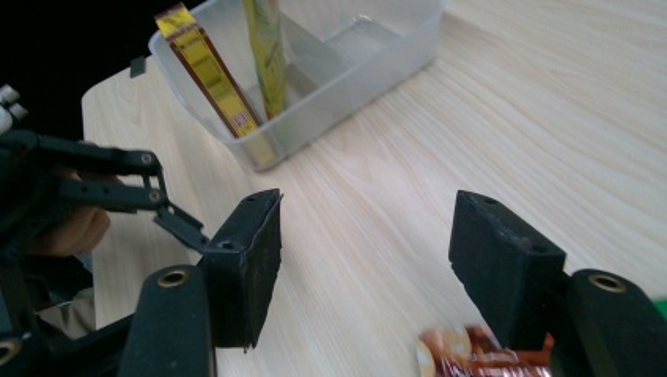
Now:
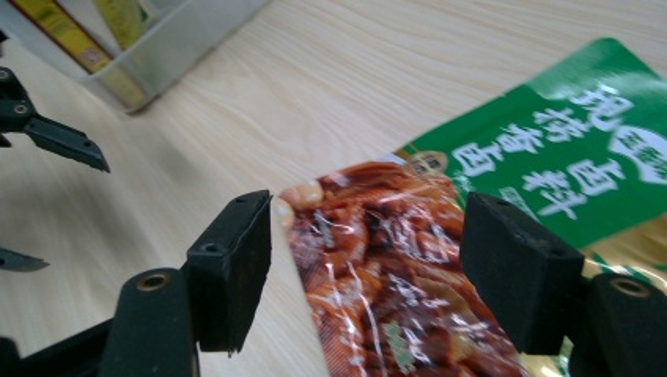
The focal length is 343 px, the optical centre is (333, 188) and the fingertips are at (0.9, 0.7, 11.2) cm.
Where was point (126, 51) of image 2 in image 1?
[274, 118]
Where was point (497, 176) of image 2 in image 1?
out of view
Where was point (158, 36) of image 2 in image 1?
[307, 106]
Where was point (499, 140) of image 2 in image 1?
out of view
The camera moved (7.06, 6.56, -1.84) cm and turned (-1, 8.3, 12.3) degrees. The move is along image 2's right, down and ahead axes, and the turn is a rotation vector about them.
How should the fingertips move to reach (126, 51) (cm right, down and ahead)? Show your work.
In image 1: (274, 118)
Lens distortion: small
With the camera's turn undone = (274, 118) rotated by (1, -8.3, -12.3) degrees = (206, 129)
Disparity in x = 206 − 126 = 80 px
Pixels from centre = 206 − 333 = -127 px
Depth = (focal length × move right − pixels from centre × move ahead) ÷ disparity = (343 × 7.06 − (-127) × (-1.84)) ÷ 80 = (2421.58 − 233.68) ÷ 80 = 2187.9 ÷ 80 = 27.3 cm
Right of the camera ≈ -16.6 cm
Down from the camera ≈ -11.1 cm
From the fingertips = (right, down, depth) − fingertips = (-16.6, -11.1, 27.3) − (0.9, 0.7, 11.2) = (-17.5, -11.8, 16.1) cm
Between the fingers? no
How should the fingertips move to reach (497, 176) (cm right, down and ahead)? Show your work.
In image 1: out of view, so can't triangulate
Depth ≈ 18.6 cm
Right of the camera = (x − centre x) × depth ÷ focal length = (497 − 333) × 18.6 ÷ 343 = 8.9 cm
Down from the camera = (y − centre y) × depth ÷ focal length = (176 − 188) × 18.6 ÷ 343 = -0.7 cm
From the fingertips = (right, down, depth) − fingertips = (8.9, -0.7, 18.6) − (0.9, 0.7, 11.2) = (8.0, -1.4, 7.4) cm
Between the fingers? no
